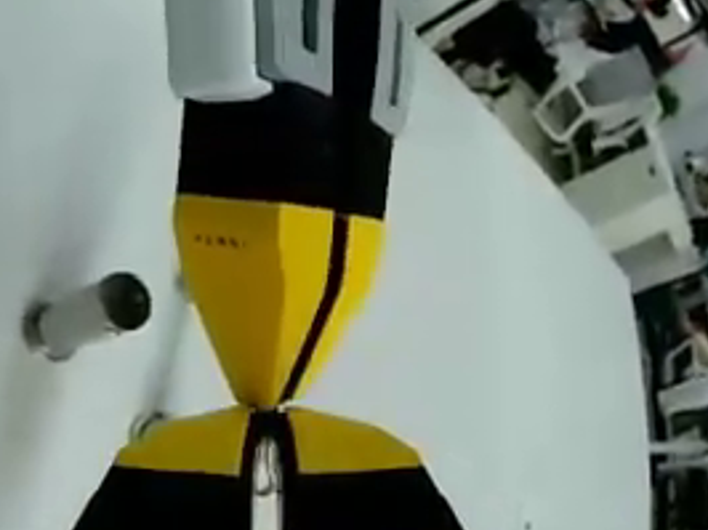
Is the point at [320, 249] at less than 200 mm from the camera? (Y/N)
Y
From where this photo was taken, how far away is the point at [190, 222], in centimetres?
about 10.5 cm
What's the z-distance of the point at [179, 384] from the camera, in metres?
about 0.247 m
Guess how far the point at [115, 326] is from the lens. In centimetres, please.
about 16.3 cm
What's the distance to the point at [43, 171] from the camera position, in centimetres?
about 21.7 cm
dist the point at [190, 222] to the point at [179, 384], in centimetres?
about 16.3 cm
